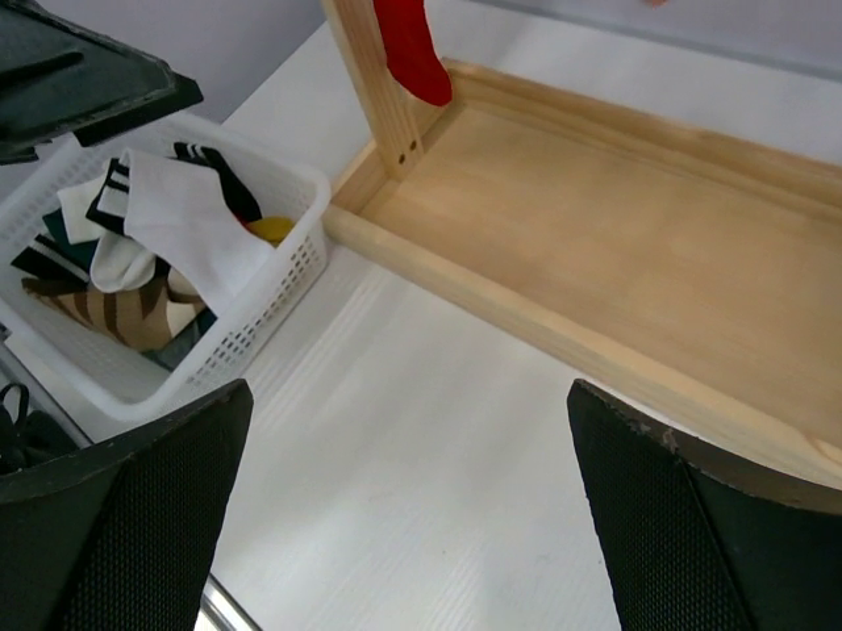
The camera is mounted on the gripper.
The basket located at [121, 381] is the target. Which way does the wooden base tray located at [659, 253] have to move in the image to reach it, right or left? Left
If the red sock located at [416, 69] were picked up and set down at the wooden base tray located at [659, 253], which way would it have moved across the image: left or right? Right
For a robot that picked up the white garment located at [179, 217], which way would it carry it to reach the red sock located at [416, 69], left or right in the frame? Right
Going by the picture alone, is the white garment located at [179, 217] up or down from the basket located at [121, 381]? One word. Up
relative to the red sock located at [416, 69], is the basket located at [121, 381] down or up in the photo Down
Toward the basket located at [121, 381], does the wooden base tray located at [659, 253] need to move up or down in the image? Down
